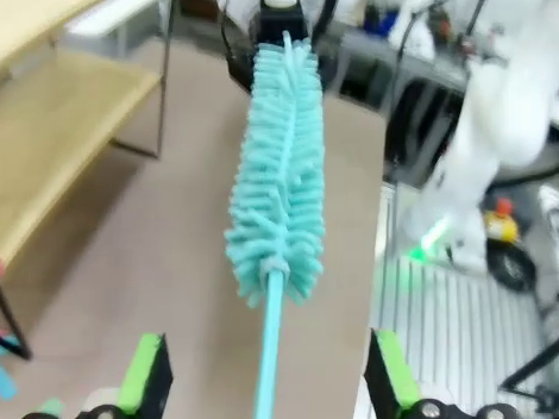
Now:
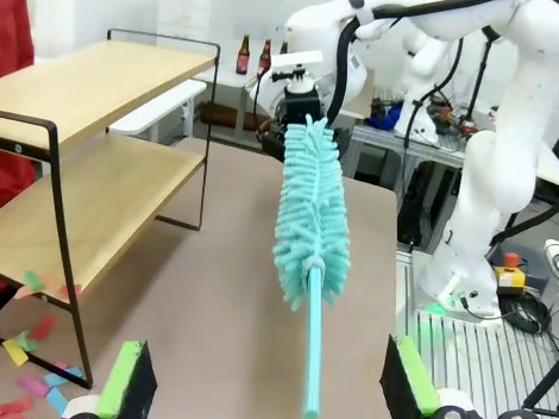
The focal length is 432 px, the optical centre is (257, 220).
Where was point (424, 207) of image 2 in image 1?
[412, 123]
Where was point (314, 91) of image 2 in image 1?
[297, 5]
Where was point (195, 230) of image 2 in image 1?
[153, 158]
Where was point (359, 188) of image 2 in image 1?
[345, 113]
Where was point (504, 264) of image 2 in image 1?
[495, 210]
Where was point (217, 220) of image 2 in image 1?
[179, 145]
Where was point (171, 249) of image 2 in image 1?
[124, 184]
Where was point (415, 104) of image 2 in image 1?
[413, 16]
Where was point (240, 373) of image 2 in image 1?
[195, 340]
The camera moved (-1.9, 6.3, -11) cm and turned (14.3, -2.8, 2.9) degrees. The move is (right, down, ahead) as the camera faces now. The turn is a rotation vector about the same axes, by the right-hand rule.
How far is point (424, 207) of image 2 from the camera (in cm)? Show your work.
Match in image 1: (412, 123)
Lens distortion: too large to triangulate
Depth by eye ≈ 239.1 cm
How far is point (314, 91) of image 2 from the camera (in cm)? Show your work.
Match in image 1: (297, 5)
Lens distortion: too large to triangulate
Depth by eye ≈ 64.4 cm
